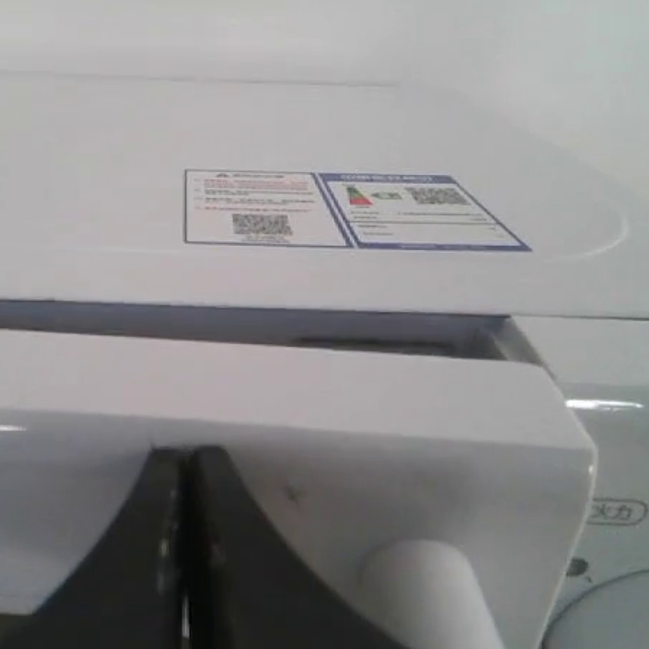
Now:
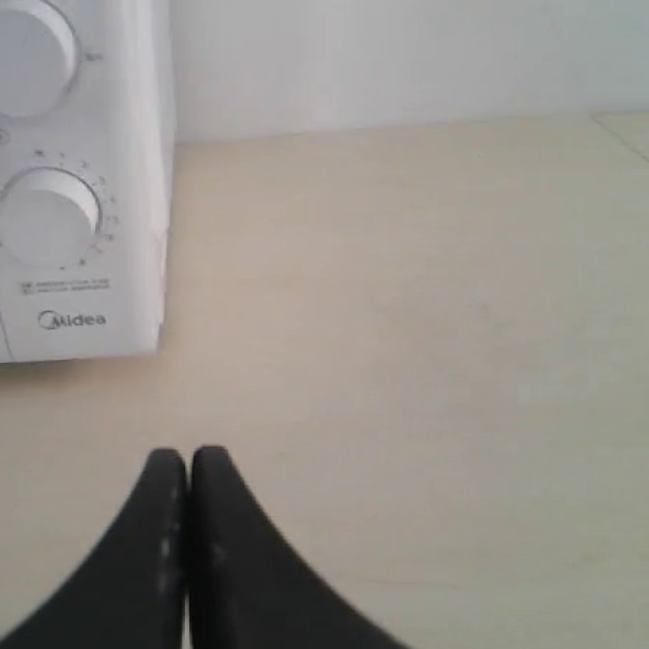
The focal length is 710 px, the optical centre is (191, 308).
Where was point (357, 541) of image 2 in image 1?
out of view
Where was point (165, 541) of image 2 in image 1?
on the gripper
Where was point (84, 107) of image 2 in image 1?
out of view
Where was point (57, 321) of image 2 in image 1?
out of view
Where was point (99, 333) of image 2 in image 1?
out of view
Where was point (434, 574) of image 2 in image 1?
out of view
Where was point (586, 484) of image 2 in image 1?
out of view
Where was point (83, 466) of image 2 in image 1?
out of view
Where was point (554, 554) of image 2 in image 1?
out of view
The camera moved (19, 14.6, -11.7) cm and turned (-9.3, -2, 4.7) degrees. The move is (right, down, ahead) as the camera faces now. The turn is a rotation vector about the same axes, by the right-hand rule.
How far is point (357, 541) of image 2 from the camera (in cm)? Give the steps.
Match in image 1: out of view, so can't triangulate
Estimated depth ≈ 30.5 cm
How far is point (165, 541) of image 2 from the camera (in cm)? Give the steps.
Match in image 1: it moves with the camera, so can't triangulate
Estimated depth ≈ 8.8 cm
